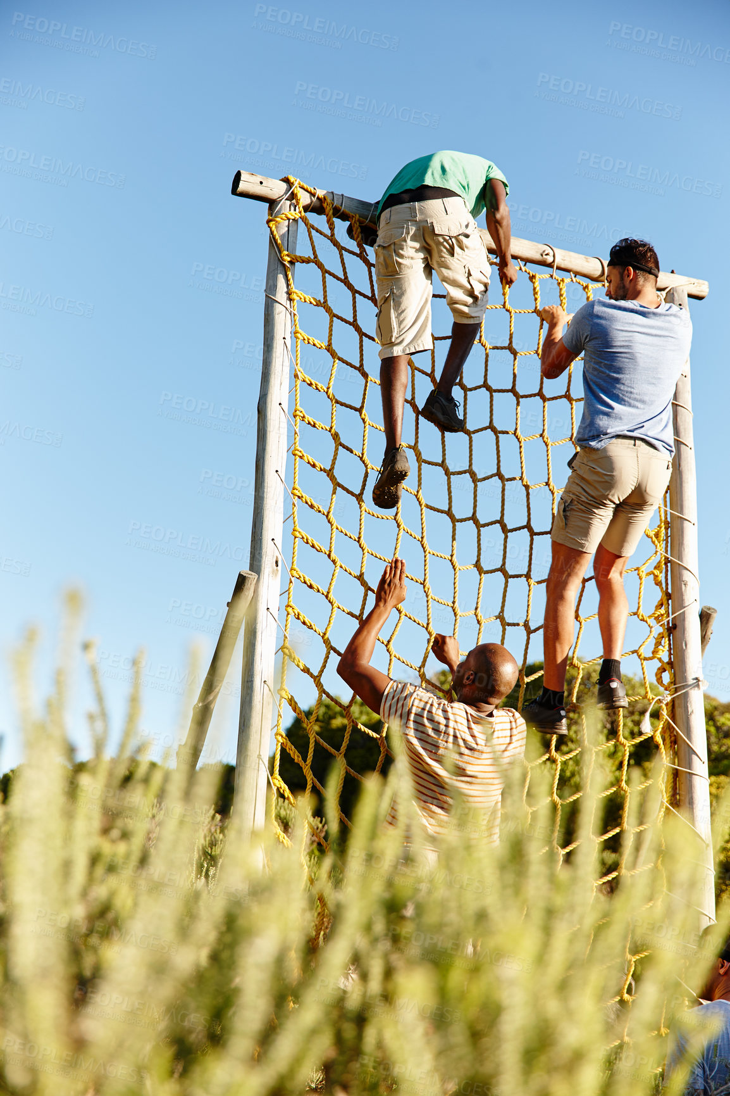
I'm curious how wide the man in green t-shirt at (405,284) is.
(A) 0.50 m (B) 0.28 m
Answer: (A) 0.50 m
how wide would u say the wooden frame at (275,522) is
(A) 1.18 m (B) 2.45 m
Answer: (B) 2.45 m
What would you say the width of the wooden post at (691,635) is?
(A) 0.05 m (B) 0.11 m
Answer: (B) 0.11 m
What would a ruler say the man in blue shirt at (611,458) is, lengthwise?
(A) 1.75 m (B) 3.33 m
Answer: (A) 1.75 m
